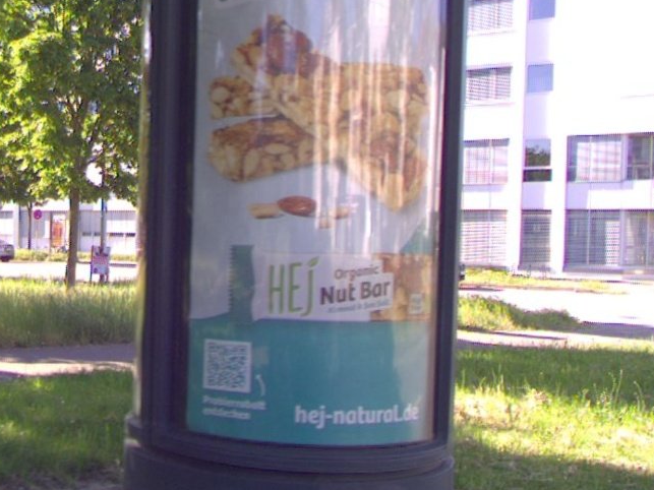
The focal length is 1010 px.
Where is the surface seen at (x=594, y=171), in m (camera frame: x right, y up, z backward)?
(12.33, 3.40, -53.88)

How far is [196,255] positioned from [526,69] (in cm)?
5236

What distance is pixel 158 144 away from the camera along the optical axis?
440 cm

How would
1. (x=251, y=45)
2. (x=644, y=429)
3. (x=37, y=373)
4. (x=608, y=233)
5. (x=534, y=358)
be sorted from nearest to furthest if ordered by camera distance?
(x=251, y=45)
(x=644, y=429)
(x=37, y=373)
(x=534, y=358)
(x=608, y=233)

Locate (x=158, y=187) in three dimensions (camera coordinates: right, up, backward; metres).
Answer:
(-0.72, 0.24, -4.39)

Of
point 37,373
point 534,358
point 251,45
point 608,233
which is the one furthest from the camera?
point 608,233

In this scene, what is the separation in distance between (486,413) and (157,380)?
403 centimetres

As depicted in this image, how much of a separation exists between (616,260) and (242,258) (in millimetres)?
51136

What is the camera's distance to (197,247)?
427 centimetres

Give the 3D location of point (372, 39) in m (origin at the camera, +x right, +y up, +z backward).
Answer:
(0.17, 0.81, -4.32)

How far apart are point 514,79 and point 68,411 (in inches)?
2109

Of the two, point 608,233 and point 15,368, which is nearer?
point 15,368

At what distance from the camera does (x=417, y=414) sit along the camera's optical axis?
736cm

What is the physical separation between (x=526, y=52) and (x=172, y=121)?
52378mm

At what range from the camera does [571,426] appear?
7.62 m

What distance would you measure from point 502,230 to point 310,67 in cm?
5217

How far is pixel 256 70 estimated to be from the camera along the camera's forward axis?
4263 mm

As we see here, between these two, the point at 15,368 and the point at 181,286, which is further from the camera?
the point at 15,368

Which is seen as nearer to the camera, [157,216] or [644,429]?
[157,216]

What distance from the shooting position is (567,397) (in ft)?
28.4

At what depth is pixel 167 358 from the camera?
4.41 meters

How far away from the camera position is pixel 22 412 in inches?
259

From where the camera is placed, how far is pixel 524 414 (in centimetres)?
807
